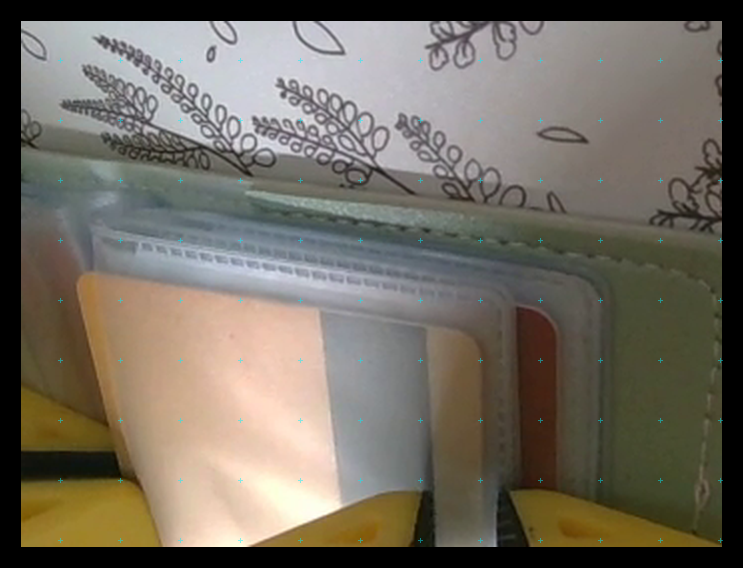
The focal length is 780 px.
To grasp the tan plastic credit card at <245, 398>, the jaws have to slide left.
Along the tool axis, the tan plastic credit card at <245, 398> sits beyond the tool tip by 12 millimetres.
